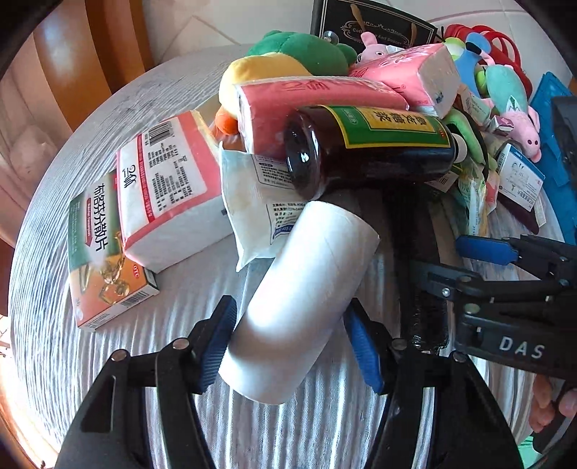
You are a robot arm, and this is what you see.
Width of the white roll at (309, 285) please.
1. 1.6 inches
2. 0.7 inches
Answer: 1
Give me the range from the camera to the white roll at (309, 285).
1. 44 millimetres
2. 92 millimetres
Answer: 2
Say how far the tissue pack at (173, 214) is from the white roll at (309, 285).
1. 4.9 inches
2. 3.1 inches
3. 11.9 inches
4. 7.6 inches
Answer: 2
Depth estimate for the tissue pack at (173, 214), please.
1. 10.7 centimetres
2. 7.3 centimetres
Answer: 1
